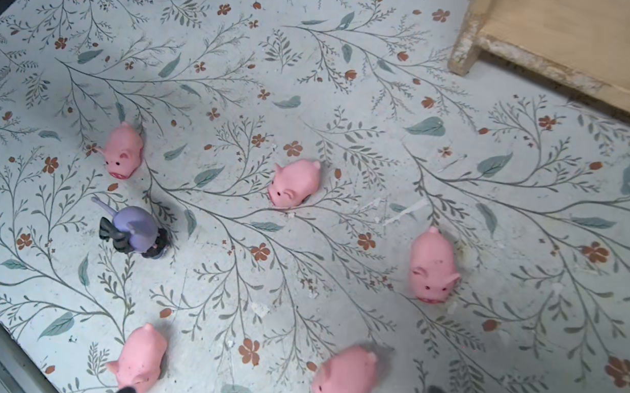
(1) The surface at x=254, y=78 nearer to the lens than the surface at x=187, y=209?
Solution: no
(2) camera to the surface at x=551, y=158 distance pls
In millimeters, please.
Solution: 303
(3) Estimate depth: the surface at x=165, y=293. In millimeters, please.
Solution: 279
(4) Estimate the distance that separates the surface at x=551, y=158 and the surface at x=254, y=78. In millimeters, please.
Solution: 275
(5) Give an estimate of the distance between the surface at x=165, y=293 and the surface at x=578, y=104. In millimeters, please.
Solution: 382
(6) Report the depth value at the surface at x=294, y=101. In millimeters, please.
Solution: 343
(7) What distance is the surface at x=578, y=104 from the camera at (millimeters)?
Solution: 319
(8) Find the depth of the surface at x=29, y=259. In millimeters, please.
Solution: 297
